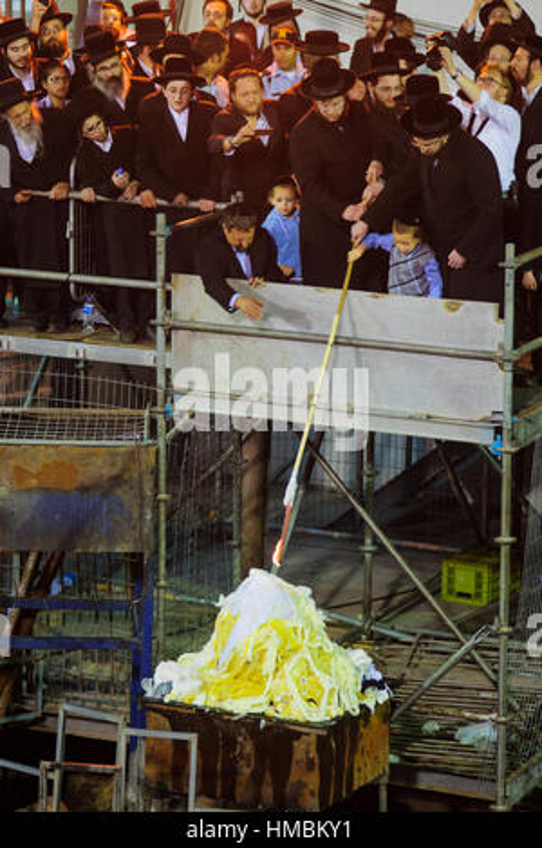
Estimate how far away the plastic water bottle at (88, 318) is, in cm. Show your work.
Endpoints: (88, 298), (88, 333)
Physical span ≈ 29.6 cm
Apparent span = 333 - 298 = 35 px
Focal length ≈ 1900 px
Depth = focal length * physical span / apparent span = 1900 * 29.6 / 35 = 1606.9 cm
